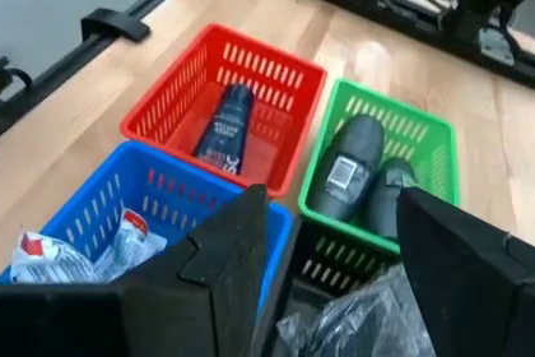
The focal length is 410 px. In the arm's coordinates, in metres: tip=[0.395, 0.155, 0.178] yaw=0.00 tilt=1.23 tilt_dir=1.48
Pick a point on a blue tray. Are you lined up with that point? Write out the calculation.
Blue tray: pixel (142, 180)
Spot straight below the gripper: below the image
Error right in the image ≈ -0.075 m
Error up in the image ≈ 0.105 m
Image right, in the arm's axes = (cos(yaw), sin(yaw)) = (cos(0.00), sin(0.00)) = (1.000, 0.000)
Image up, in the arm's axes = (-sin(yaw), cos(yaw)) = (0.000, 1.000)
Move = error right × image right + error up × image up = -0.075 × (1.000, 0.000) + 0.105 × (0.000, 1.000) = (-0.075, 0.105) m
Target = tip + move = (0.395, 0.155) + (-0.075, 0.105) = (0.320, 0.260) m
Length of the move = √((-0.075)² + 0.105²) = 0.129 m
Lined up (within 0.02 m)? 0.129 ≥ 0.02, so no
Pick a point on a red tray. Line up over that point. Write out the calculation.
Red tray: pixel (227, 59)
Spot straight below the gripper: below the image
Error right in the image ≈ -0.039 m
Error up in the image ≈ 0.254 m
Image right, in the arm's axes = (cos(yaw), sin(yaw)) = (cos(0.00), sin(0.00)) = (1.000, 0.000)
Image up, in the arm's axes = (-sin(yaw), cos(yaw)) = (0.000, 1.000)
Move = error right × image right + error up × image up = -0.039 × (1.000, 0.000) + 0.254 × (0.000, 1.000) = (-0.039, 0.254) m
Target = tip + move = (0.395, 0.155) + (-0.039, 0.254) = (0.356, 0.409) m
Length of the move = √((-0.039)² + 0.254²) = 0.257 m
Already lined up (within 0.02 m)? 0.257 ≥ 0.02, so no
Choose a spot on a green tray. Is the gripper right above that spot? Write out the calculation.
Green tray: pixel (419, 140)
Spot straight below the gripper: below the image
Error right in the image ≈ 0.143 m
Error up in the image ≈ 0.204 m
Image right, in the arm's axes = (cos(yaw), sin(yaw)) = (cos(0.00), sin(0.00)) = (1.000, 0.000)
Image up, in the arm's axes = (-sin(yaw), cos(yaw)) = (0.000, 1.000)
Move = error right × image right + error up × image up = 0.143 × (1.000, 0.000) + 0.204 × (0.000, 1.000) = (0.143, 0.204) m
Target = tip + move = (0.395, 0.155) + (0.143, 0.204) = (0.538, 0.359) m
Length of the move = √(0.143² + 0.204²) = 0.249 m
Lined up (within 0.02 m)? 0.249 ≥ 0.02, so no
